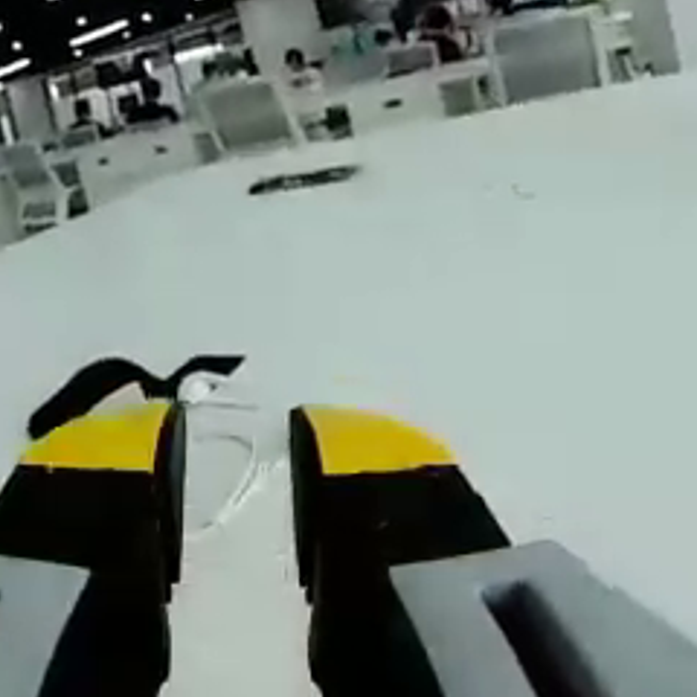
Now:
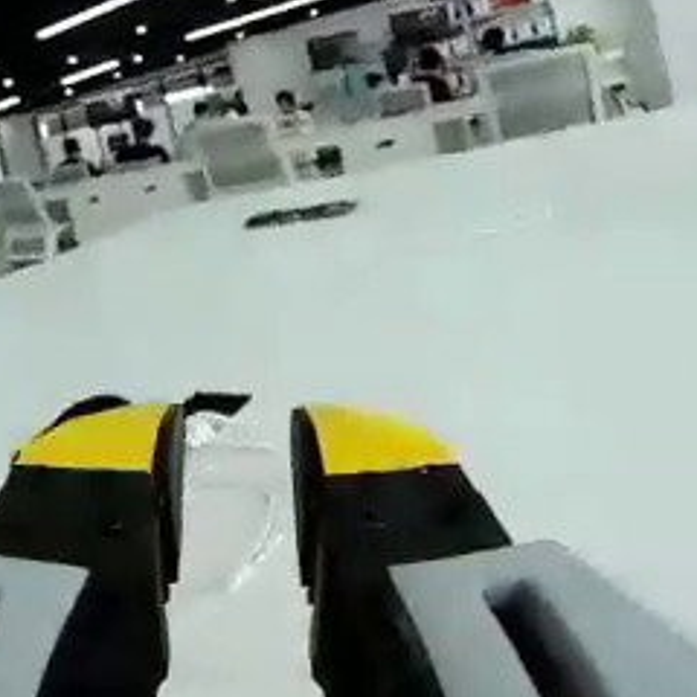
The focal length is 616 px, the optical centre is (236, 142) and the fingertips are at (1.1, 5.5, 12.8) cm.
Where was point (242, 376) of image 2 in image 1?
[239, 337]
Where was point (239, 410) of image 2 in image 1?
[234, 370]
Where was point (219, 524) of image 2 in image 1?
[209, 472]
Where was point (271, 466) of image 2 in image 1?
[257, 419]
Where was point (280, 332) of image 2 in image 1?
[281, 296]
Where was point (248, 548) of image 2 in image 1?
[234, 488]
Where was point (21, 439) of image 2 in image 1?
[31, 412]
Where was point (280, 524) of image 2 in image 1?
[264, 470]
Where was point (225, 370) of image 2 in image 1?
[224, 332]
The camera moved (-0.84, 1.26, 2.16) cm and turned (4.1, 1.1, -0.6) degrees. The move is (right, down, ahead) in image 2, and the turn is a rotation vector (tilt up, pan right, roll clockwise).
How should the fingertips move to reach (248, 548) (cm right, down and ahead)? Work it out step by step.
Match in image 1: (234, 488)
Lens distortion: significant, but it mostly cancels in the depth
Without the rotation = (234, 488) rotated by (-4.1, -1.1, 0.6) degrees = (218, 549)
Shift in x = 218 - 248 = -30 px
Pixels from centre = 218 - 236 = -18 px
Depth = (focal length * move right - pixels from centre * move ahead) / shift = (616 * (-0.84) - (-18) * 2.16) / (-30) = (-517.44 - (-38.88)) / (-30) = -478.56 / (-30) = 16.0 cm
Right of the camera: about 0.4 cm
Down from the camera: about 12.6 cm
Offset = (right, down, depth) - fingertips = (0.4, 12.6, 16.0) - (1.1, 5.5, 12.8) = (-0.7, 7.1, 3.2) cm
Is that point where the fingertips would close? no
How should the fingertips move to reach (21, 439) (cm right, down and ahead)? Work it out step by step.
Match in image 1: (31, 412)
Lens distortion: too large to triangulate
Estimated depth: about 28.2 cm
Right of the camera: about -11.2 cm
Down from the camera: about 15.6 cm
Offset = (right, down, depth) - fingertips = (-11.2, 15.6, 28.2) - (1.1, 5.5, 12.8) = (-12.3, 10.1, 15.4) cm
Is that point where the fingertips would close? no
